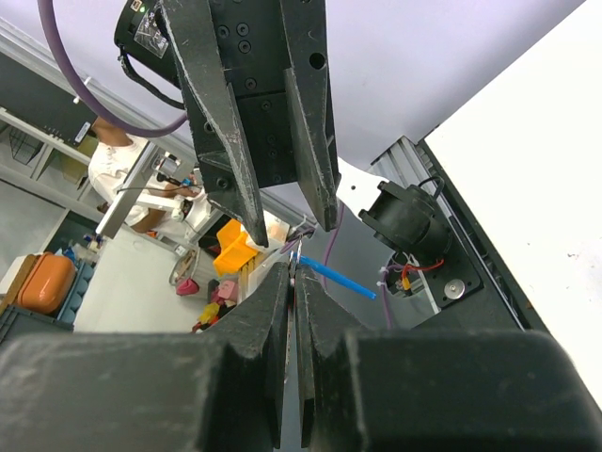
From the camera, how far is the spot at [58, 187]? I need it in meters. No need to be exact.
2.64 m
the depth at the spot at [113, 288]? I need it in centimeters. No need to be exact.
242 cm
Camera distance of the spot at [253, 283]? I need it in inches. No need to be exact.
38 in
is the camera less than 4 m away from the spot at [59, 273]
yes
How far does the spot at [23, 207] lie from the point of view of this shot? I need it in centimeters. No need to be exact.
257 cm
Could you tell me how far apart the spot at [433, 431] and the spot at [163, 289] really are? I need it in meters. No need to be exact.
2.85 m
